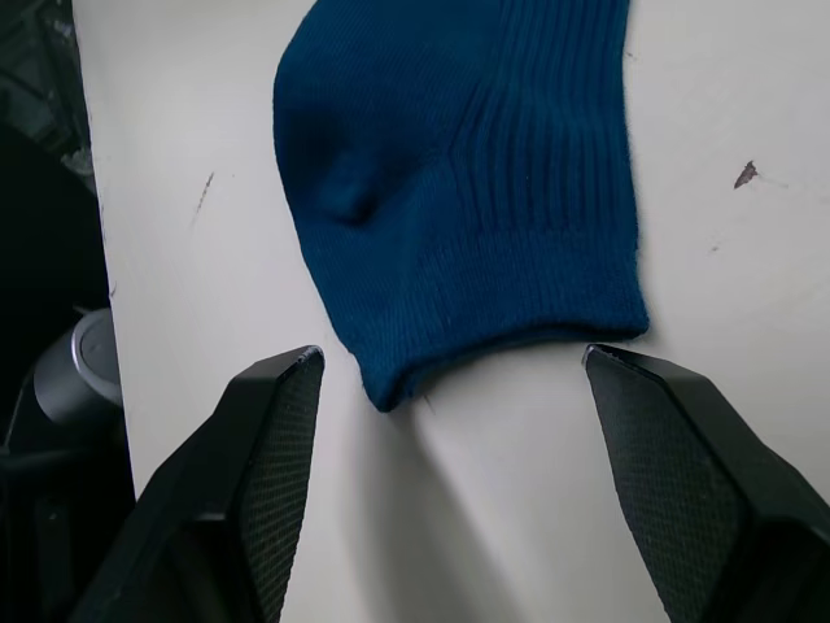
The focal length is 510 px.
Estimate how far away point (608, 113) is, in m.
0.119
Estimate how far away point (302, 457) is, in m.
0.087
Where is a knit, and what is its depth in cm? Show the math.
Pixel: (450, 139)
Endpoints: (291, 209), (632, 186)
Size in pixels = sqrt((632 - 291)^2 + (209 - 186)^2) = 342 px
Physical size: about 8.3 cm
Depth = focal length * physical size / size in pixels = 510 * 8.3 / 342 = 12.4 cm
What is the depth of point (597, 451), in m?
0.099
